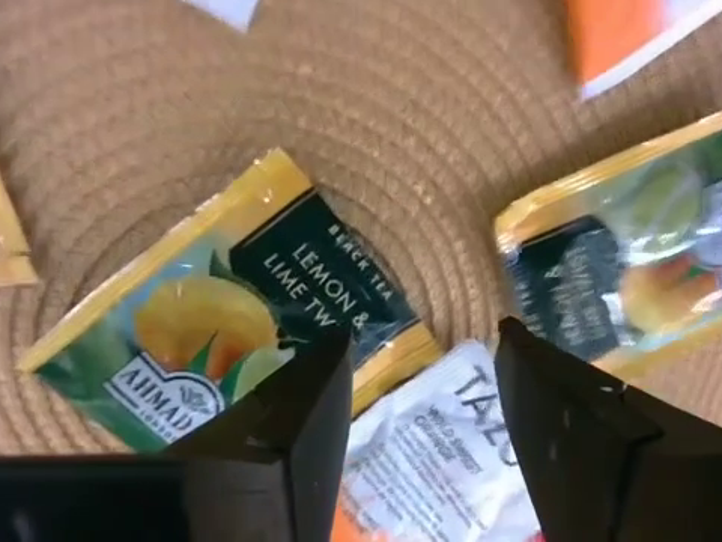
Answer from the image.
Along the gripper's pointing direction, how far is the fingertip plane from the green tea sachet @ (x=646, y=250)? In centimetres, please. ~3.3 centimetres
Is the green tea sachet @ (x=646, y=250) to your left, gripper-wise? No
